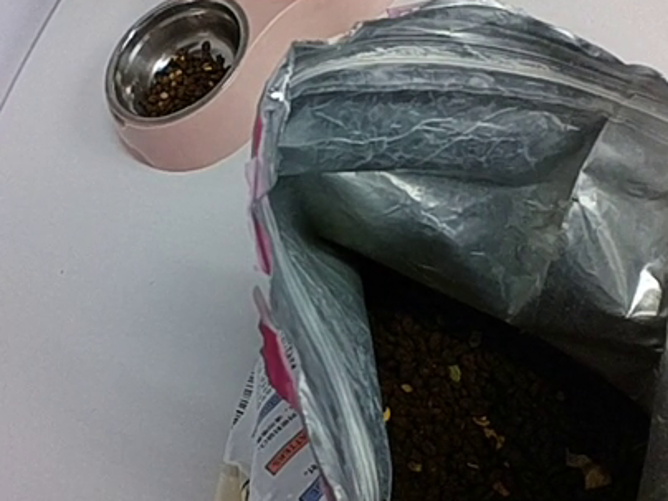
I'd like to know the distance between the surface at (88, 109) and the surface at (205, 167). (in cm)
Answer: I get 16.6 cm.
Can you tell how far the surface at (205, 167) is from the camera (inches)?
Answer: The surface at (205, 167) sits about 17.7 in away.
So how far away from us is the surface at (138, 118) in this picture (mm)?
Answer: 421 mm or so.
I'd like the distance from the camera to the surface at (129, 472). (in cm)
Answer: It's 38.9 cm away.
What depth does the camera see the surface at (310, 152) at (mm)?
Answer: It's roughly 146 mm from the lens.
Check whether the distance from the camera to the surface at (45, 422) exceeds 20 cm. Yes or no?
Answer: yes
